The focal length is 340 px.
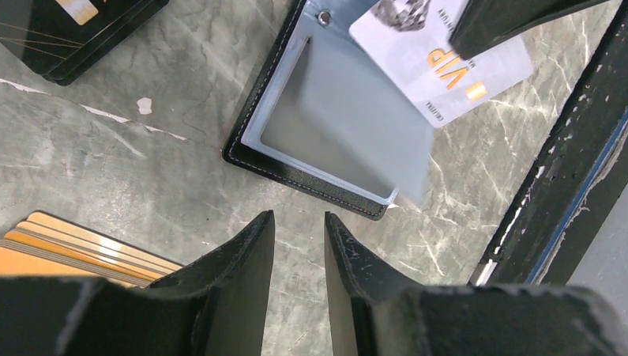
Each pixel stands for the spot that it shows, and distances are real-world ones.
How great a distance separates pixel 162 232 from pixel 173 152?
1.62 inches

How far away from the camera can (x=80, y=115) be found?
5.42 inches

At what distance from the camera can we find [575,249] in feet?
1.009

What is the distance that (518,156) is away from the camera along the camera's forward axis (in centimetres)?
24.5

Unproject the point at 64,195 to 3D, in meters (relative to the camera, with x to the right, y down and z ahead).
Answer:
(-0.107, 0.007, 0.145)

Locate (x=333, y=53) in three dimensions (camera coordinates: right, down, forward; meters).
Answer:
(0.009, -0.058, 0.159)

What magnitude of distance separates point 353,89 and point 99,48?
0.356 ft

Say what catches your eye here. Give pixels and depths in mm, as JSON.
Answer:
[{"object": "silver card", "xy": [445, 58], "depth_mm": 155}, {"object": "open card holder", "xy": [295, 177], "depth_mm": 174}]

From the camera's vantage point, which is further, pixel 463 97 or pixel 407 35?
pixel 463 97

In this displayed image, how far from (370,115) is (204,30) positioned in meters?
0.088

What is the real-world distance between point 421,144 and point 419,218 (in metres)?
0.055

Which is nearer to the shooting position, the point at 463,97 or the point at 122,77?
the point at 122,77

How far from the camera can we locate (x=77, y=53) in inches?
4.89

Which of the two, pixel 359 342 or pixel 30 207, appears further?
pixel 30 207

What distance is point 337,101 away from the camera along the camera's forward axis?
16.7 centimetres

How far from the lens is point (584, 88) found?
248 millimetres

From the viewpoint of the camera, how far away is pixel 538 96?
0.233 m

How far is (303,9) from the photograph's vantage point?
15.1cm
